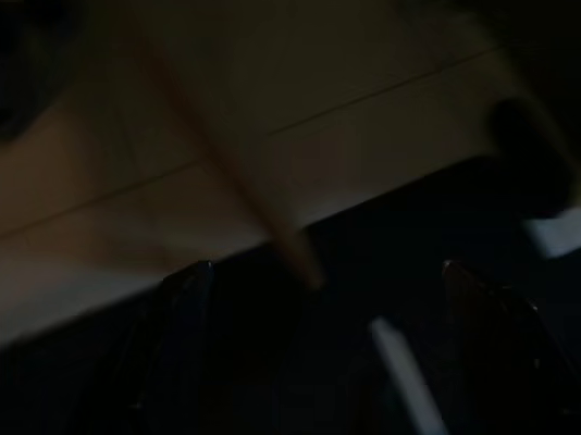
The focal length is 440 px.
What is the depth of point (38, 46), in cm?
83.8
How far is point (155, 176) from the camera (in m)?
0.764
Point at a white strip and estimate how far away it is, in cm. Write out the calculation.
Pixel: (395, 352)
Endpoints: (402, 398), (427, 386)
Size in the image = sqrt((427 - 402)**2 + (398 - 386)**2) = 28 px
Physical size ~ 4.0 cm
Depth = focal length * physical size / size in the image = 440 * 4.0 / 28 = 62.9 cm
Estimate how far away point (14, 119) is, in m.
0.807
